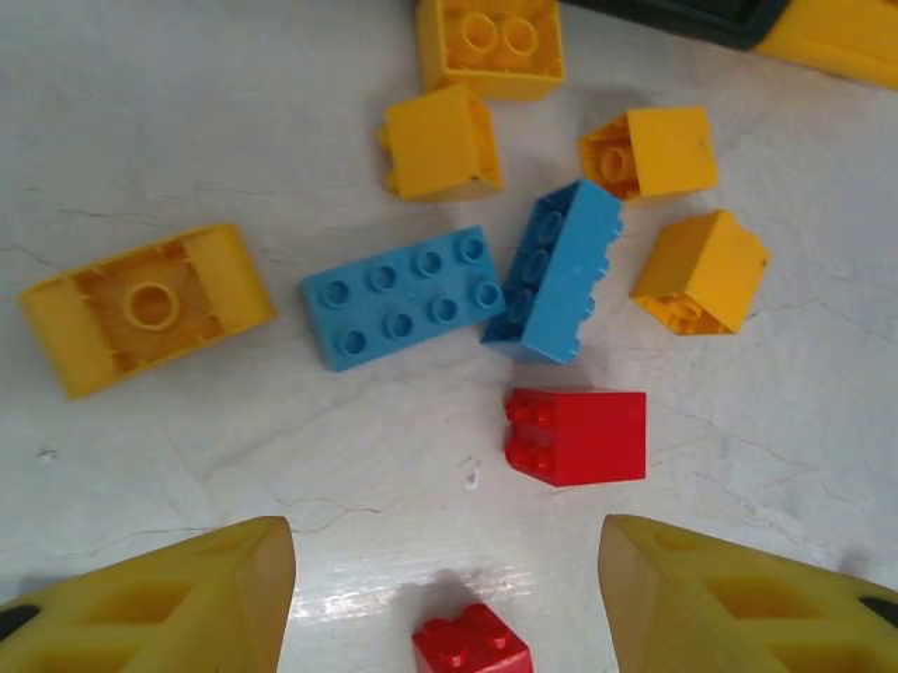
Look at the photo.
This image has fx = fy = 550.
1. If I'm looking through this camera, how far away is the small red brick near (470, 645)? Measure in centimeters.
About 18.2 centimetres.
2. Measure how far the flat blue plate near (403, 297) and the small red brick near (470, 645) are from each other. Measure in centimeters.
About 11.8 centimetres.
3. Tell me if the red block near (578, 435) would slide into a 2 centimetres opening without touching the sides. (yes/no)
No.
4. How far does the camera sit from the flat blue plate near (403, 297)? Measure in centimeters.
About 17.8 centimetres.
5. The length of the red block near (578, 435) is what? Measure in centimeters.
About 5.0 centimetres.
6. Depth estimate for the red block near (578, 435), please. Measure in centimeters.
About 18.8 centimetres.
